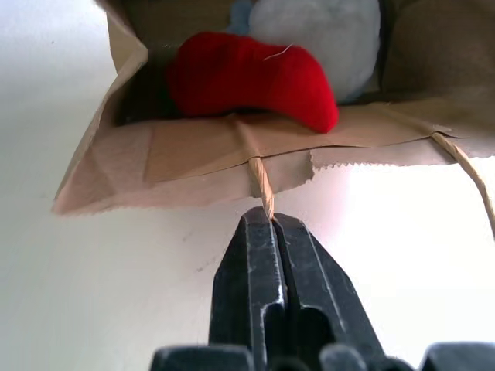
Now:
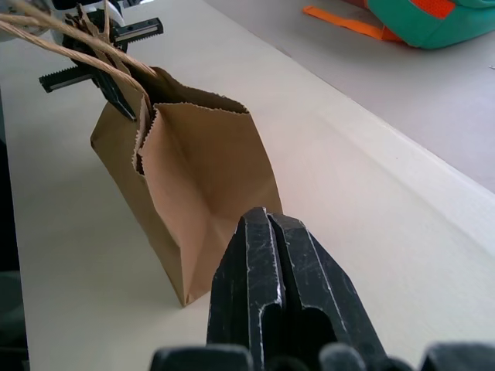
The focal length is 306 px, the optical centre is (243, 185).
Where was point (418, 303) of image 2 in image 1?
hidden
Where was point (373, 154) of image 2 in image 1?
hidden
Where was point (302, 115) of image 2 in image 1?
hidden
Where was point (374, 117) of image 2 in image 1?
hidden
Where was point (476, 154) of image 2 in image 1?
out of view
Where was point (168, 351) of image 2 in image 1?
on the gripper
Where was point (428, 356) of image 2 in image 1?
on the gripper
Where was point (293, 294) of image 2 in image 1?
on the gripper
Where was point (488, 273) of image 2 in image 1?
out of view
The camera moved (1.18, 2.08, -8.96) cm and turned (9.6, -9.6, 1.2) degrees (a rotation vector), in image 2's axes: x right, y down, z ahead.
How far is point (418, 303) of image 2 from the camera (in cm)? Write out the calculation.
Same point in image 1: hidden, so can't triangulate
Depth ≈ 19.4 cm
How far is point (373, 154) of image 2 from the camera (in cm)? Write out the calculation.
Same point in image 1: hidden, so can't triangulate
Depth ≈ 27.9 cm
